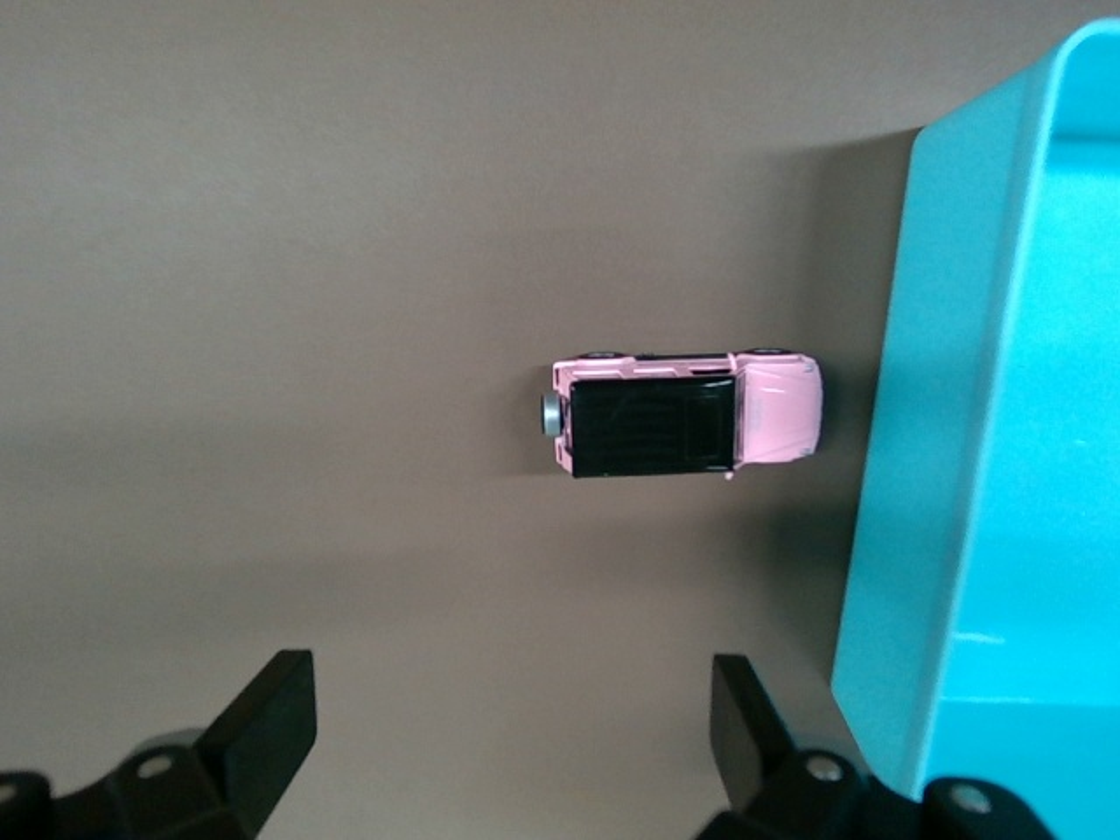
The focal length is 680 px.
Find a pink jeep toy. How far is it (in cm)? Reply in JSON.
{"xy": [623, 415], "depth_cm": 29.3}
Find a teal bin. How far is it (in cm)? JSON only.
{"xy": [977, 651], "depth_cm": 37.1}
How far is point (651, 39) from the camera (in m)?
0.300
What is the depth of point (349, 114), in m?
0.304
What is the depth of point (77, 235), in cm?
31.1
